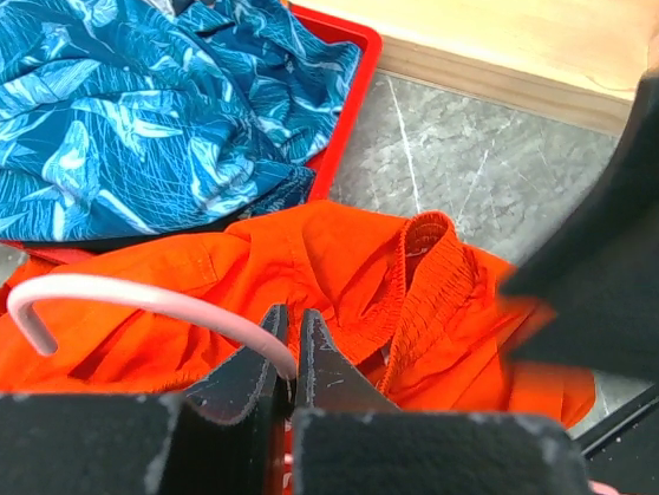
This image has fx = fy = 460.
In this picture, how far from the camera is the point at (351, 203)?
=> The camera depth at the point at (351, 203) is 44.7 cm.
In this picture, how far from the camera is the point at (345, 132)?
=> The camera depth at the point at (345, 132) is 38.4 cm.
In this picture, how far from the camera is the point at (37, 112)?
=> The camera depth at the point at (37, 112) is 31.2 cm.
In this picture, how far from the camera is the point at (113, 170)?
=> The camera depth at the point at (113, 170) is 30.4 cm.
